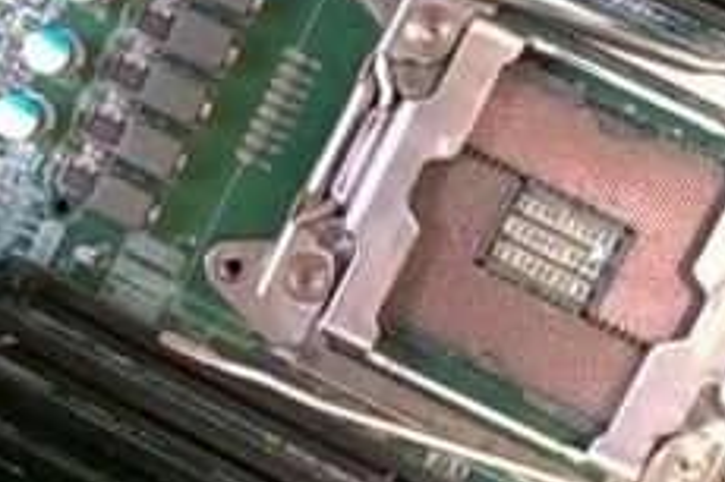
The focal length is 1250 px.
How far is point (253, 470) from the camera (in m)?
0.214
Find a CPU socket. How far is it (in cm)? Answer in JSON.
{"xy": [568, 256], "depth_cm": 20.8}
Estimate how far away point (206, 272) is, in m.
0.217
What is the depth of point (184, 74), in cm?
21.3
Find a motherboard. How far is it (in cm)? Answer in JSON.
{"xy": [99, 45], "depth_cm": 22.0}
